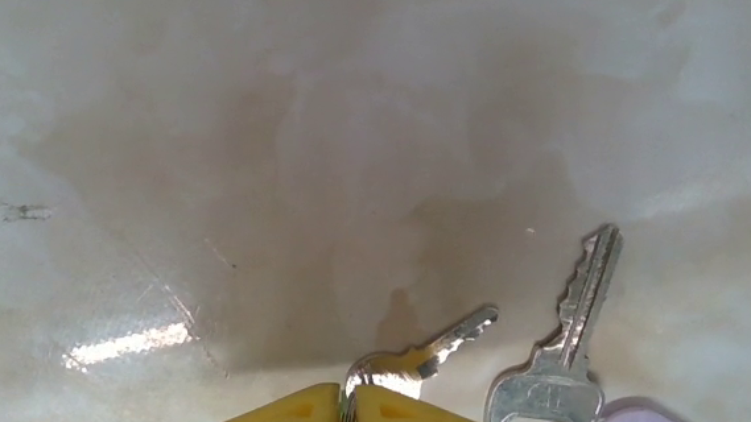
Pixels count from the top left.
In photo terms, if a rope tied to the lilac-tagged key @ (566,346) is pulled rightwards, does the lilac-tagged key @ (566,346) move away from the centre or toward the centre?

away from the centre

Does dragging the lilac-tagged key @ (566,346) rightward take it away from the middle of the image?

yes

